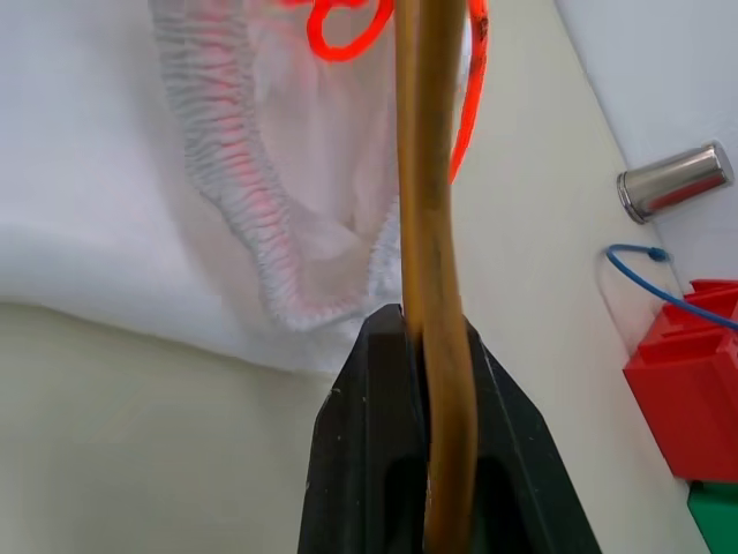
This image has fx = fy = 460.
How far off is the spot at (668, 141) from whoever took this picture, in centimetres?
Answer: 50
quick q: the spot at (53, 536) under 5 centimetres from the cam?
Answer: no
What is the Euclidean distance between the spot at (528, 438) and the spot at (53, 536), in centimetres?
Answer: 13
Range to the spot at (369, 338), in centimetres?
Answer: 7
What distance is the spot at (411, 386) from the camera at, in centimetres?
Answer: 6
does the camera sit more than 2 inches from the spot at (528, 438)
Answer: yes
